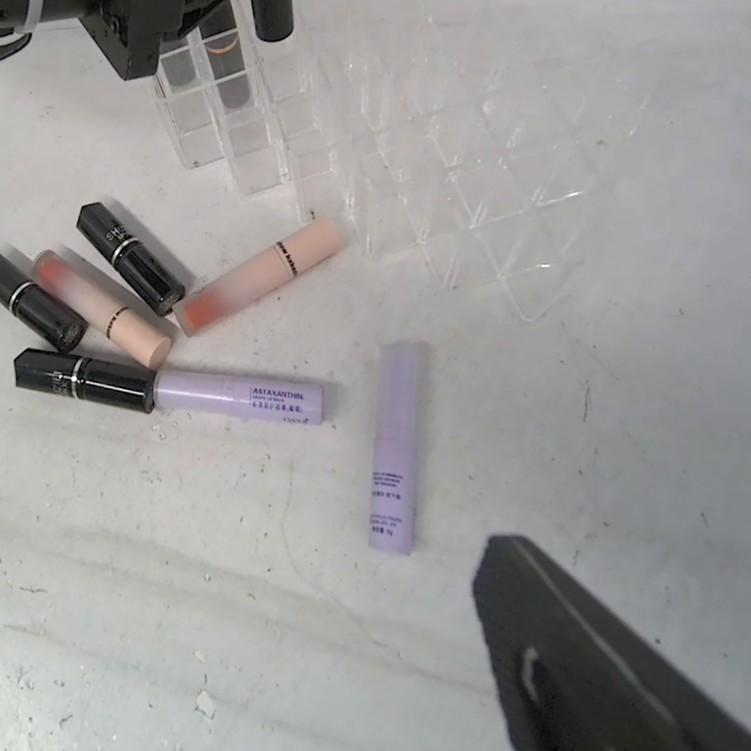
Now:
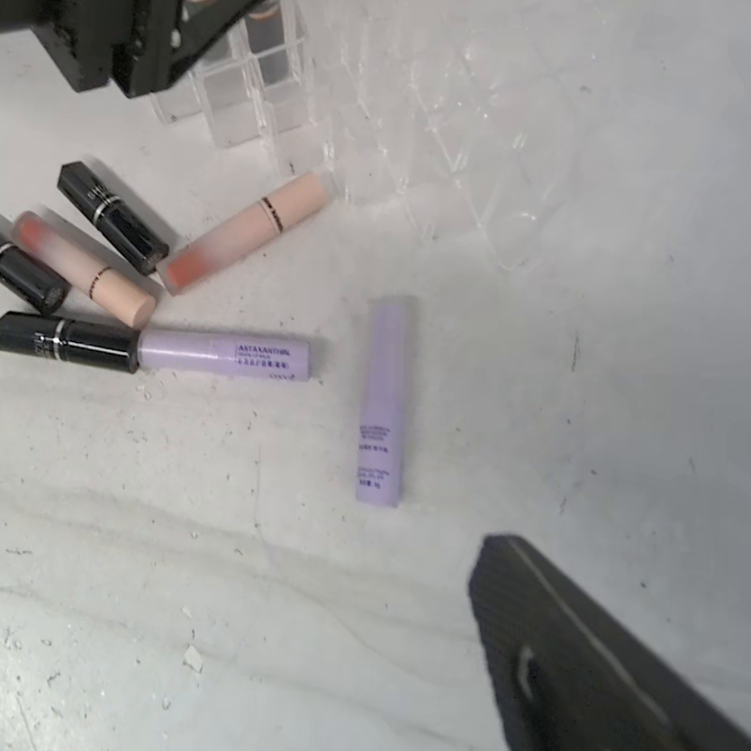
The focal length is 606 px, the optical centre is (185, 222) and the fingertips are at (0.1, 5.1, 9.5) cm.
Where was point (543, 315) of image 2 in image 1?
[554, 365]
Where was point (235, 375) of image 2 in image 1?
[249, 418]
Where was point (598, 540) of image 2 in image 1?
[611, 593]
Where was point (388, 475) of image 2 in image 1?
[401, 522]
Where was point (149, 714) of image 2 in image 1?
out of view
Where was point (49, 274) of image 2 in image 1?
[68, 312]
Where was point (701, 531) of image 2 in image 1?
[715, 586]
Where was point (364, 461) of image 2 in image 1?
[377, 507]
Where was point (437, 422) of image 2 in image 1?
[450, 470]
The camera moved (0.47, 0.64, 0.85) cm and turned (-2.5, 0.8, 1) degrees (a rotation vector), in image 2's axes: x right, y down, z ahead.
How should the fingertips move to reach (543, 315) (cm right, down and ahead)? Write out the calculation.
In image 1: (554, 365)
Lens distortion: small, but non-square pixels can throw off triangulation
Estimated depth ≈ 27.0 cm
Right of the camera ≈ 16.0 cm
Down from the camera ≈ 3.9 cm
From the fingertips = (right, down, depth) − fingertips = (16.0, 3.9, 27.0) − (0.1, 5.1, 9.5) = (15.9, -1.2, 17.5) cm
Between the fingers? no
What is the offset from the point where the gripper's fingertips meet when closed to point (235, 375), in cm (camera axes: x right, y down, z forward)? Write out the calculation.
In image 1: (249, 418)
Lens distortion: small, but non-square pixels can throw off triangulation
Estimated depth ≈ 28.6 cm
Right of the camera ≈ 2.4 cm
Down from the camera ≈ 6.8 cm
From the fingertips = (right, down, depth) − fingertips = (2.4, 6.8, 28.6) − (0.1, 5.1, 9.5) = (2.3, 1.7, 19.1) cm
Between the fingers? no
